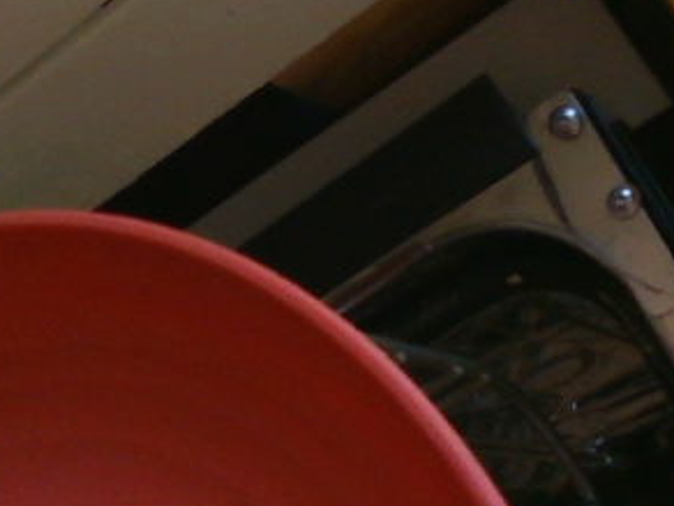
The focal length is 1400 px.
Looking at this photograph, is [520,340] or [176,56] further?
[520,340]

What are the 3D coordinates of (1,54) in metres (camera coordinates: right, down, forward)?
(-0.077, -0.046, 0.318)

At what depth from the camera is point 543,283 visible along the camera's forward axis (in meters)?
0.40

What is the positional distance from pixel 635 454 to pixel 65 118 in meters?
0.20

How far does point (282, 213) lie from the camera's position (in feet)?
1.41

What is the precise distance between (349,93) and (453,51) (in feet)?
0.12

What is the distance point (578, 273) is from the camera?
0.39 m

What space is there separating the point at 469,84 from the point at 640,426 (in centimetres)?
11.6

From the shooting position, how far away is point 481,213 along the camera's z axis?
0.39 meters

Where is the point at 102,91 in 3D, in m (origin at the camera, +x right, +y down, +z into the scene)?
(-0.059, -0.041, 0.348)

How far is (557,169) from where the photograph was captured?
1.227 feet

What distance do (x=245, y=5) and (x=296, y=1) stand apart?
14mm

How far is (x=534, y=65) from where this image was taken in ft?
1.35

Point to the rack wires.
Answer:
(564,423)

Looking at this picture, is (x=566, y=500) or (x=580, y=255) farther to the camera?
(x=566, y=500)

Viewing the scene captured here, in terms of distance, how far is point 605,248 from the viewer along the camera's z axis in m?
0.36

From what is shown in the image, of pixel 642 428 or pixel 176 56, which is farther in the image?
pixel 642 428

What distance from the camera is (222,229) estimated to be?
43.8 cm
